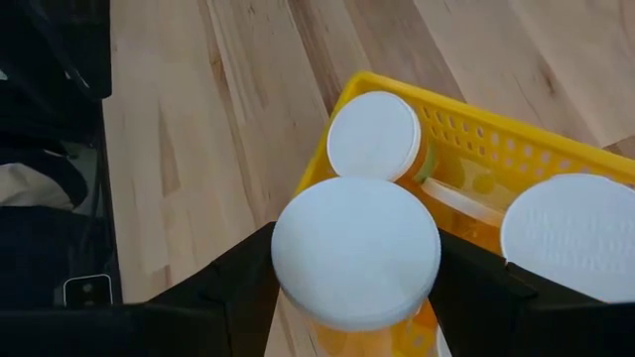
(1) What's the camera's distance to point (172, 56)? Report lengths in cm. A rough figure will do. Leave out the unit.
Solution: 37
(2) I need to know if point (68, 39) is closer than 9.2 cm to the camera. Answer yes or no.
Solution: no
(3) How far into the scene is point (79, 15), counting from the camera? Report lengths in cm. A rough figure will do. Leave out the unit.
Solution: 15
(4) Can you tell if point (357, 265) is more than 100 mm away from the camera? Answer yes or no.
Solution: no
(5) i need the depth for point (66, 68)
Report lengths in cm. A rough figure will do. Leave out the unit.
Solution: 16
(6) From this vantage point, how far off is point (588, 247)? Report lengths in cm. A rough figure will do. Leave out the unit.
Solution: 10
